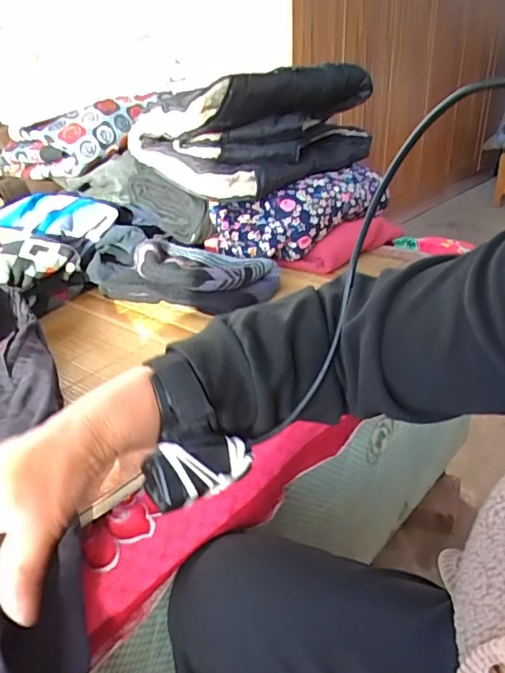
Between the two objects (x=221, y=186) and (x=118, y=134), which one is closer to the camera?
(x=221, y=186)

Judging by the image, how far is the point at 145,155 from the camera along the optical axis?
860mm

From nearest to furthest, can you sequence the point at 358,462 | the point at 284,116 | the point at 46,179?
the point at 358,462
the point at 284,116
the point at 46,179

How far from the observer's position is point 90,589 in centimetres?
36.4

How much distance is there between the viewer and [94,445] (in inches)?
12.21

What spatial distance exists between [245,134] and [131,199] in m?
0.26

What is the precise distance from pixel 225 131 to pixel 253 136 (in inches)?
1.62

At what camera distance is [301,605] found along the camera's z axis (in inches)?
14.34

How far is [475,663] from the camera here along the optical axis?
0.24 m

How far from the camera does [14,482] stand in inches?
11.16

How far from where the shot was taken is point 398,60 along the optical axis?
2504mm

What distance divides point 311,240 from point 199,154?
0.23 metres

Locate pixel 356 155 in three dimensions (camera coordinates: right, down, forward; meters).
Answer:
(0.189, -0.329, 0.972)

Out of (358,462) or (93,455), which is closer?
(93,455)

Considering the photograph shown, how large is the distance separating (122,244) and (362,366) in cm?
61.1

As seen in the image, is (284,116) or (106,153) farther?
(106,153)

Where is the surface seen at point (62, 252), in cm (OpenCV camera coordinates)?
(-26.2, -11.6, 73.5)

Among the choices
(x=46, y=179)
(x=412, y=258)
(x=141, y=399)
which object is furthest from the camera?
(x=46, y=179)

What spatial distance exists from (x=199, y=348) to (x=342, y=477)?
1.152 ft

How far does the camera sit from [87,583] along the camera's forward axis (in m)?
0.36

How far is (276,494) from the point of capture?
1.617 feet

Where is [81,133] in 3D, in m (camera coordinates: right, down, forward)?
(-0.289, -0.344, 0.904)

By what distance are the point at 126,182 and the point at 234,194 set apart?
0.767 ft
